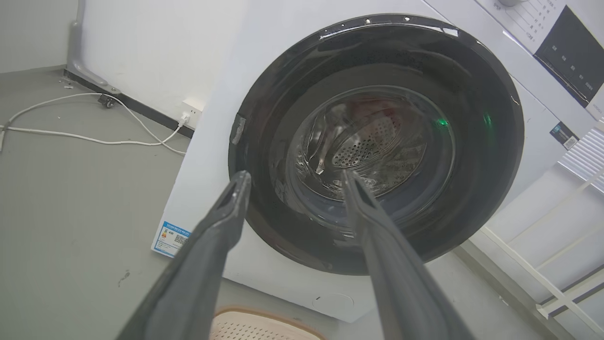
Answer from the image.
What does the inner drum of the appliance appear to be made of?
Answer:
Shiny perforated metal
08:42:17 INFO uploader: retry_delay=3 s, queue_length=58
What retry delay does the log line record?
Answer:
3 s
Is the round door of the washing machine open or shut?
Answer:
Shut
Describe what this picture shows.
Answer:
Two dark gripper fingers point toward a white front-loading washing machine with a black round door, standing on a grey floor near a white wall with a power cable.
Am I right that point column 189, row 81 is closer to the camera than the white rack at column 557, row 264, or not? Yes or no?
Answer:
Yes
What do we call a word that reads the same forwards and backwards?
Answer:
It is called a palindrome.
